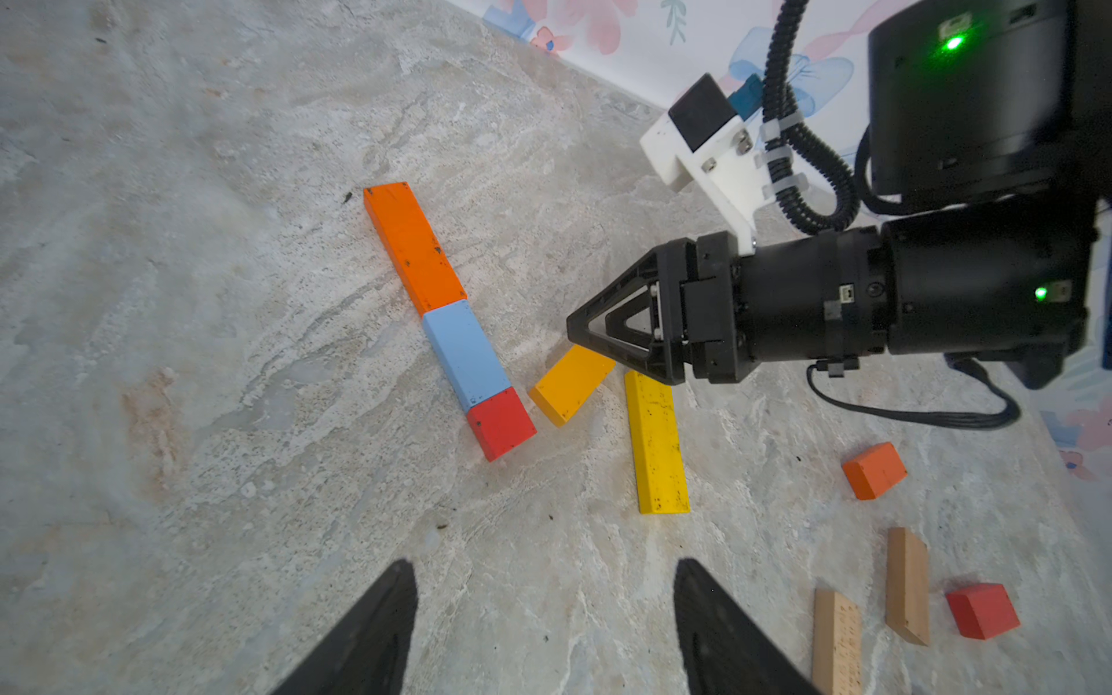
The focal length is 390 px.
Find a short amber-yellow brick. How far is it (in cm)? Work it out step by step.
Location: (571, 385)
Opposite edges: (555, 365), (589, 397)
Size in the image = sqrt((589 - 555)^2 + (397 - 365)^2) = 47 px
Actual size ≈ 2.9 cm
Distance = focal length * actual size / size in the image = 390 * 2.9 / 47 = 24.1 cm
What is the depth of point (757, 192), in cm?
20.6
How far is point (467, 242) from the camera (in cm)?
27.7
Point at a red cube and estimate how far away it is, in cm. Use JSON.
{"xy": [981, 610], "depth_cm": 31.6}
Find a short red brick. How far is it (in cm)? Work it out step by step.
Location: (500, 421)
Opposite edges: (477, 437), (526, 411)
Size in the image = sqrt((526 - 477)^2 + (437 - 411)^2) = 55 px
Actual size ≈ 3.2 cm
Distance = focal length * actual size / size in the image = 390 * 3.2 / 55 = 22.7 cm
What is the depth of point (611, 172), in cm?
36.9
